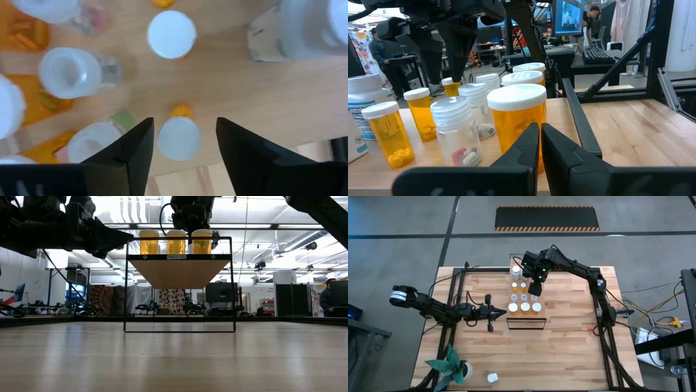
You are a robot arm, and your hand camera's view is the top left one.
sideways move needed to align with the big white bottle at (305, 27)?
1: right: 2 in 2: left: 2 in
1
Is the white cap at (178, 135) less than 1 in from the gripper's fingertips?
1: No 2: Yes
2
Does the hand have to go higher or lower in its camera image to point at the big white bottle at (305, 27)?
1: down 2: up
2
